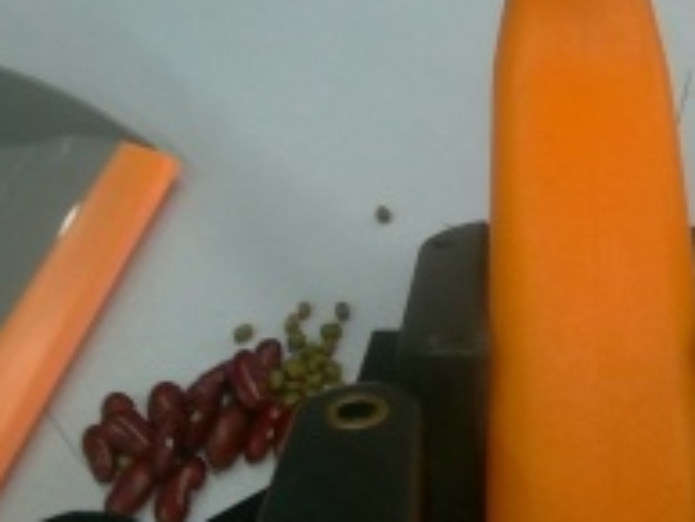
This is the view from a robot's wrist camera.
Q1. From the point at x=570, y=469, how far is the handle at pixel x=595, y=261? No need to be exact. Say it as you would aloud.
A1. one inch

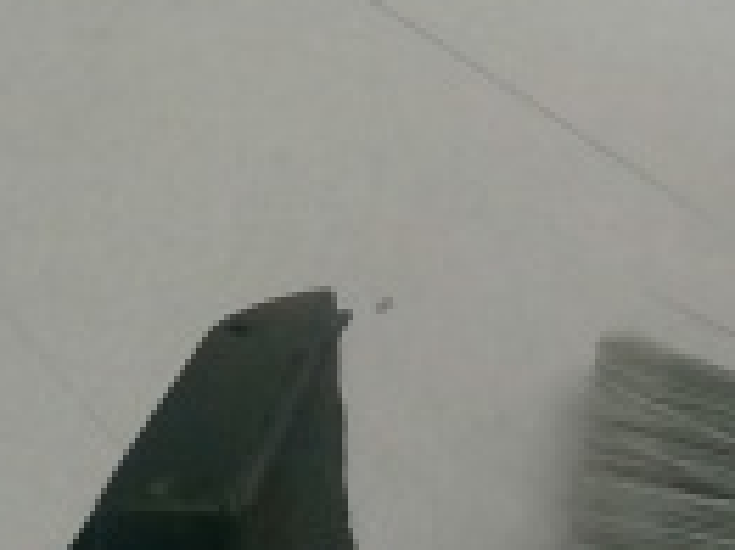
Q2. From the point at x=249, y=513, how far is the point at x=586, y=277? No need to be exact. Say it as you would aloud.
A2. five inches

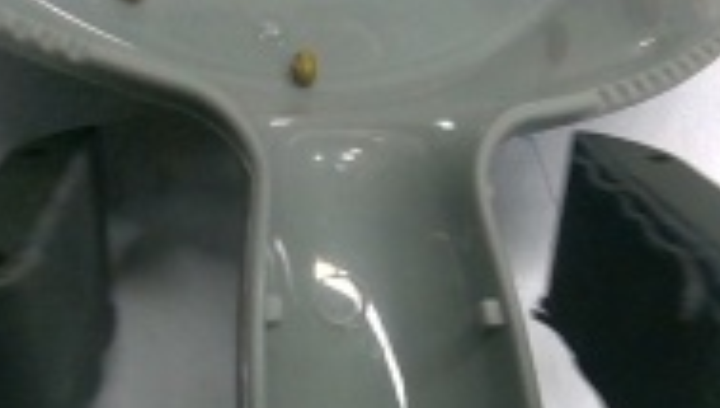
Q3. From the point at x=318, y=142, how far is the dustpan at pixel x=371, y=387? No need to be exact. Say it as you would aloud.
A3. one inch

